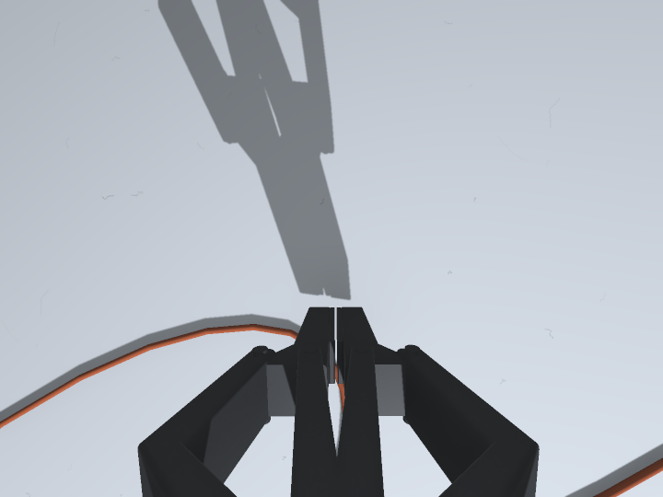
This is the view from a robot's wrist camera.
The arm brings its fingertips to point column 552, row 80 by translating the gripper 11 cm right, 12 cm up and 2 cm forward.
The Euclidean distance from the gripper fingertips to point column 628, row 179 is 15 cm.
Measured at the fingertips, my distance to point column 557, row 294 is 11 cm.
